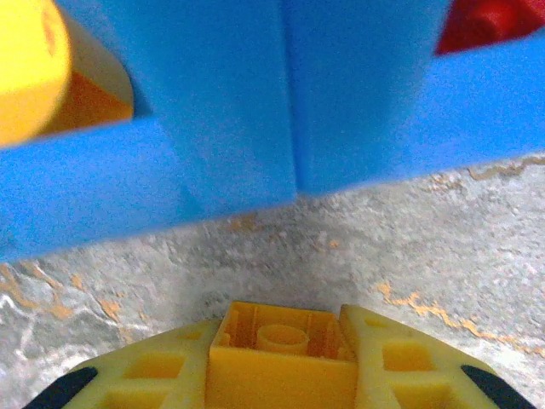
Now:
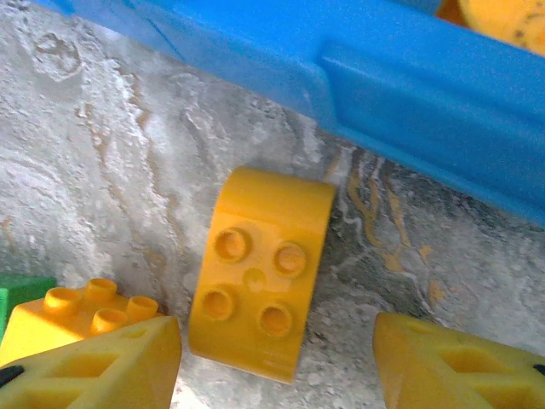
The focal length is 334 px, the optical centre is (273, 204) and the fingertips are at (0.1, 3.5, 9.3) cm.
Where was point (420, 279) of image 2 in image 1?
[91, 306]
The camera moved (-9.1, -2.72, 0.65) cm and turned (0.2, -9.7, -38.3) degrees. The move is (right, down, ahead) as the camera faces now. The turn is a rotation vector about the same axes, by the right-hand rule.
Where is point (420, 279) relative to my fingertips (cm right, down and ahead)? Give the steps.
Match in image 1: (91, 306)
Lens distortion: small
Corrected for the turn = (91, 306) rotated by (-0.2, 9.7, 38.3) degrees = (134, 192)
Parallax in x = 134 - 420 = -286 px
Pixels from centre = 134 - 273 = -139 px
Depth = (focal length · move right - pixels from centre · move ahead) / parallax = (334 · (-9.1) - (-139) · 0.65) / (-286) = (-3039.4 - (-90.35)) / (-286) = -2949.05 / (-286) = 10.3 cm
Right of the camera = (x - centre x) · depth / focal length = (420 - 273) · 10.3 / 334 = 4.5 cm
Down from the camera = (y - centre y) · depth / focal length = (279 - 204) · 10.3 / 334 = 2.3 cm
From the fingertips = (right, down, depth) - fingertips = (4.5, 2.3, 10.3) - (0.1, 3.5, 9.3) = (4.4, -1.2, 1.0) cm
Between the fingers? maybe
